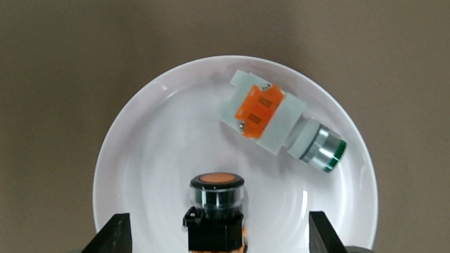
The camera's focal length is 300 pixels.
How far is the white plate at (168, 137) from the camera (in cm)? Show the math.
True size ≈ 18.2 cm
Opposite edges: (95, 174), (373, 174)
Apparent size = 373 - 95 = 278 px
Depth = focal length × true size / apparent size = 300 × 18.2 / 278 = 19.6 cm
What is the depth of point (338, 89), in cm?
20.8
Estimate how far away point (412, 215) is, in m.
0.199
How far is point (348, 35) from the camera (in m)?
0.208
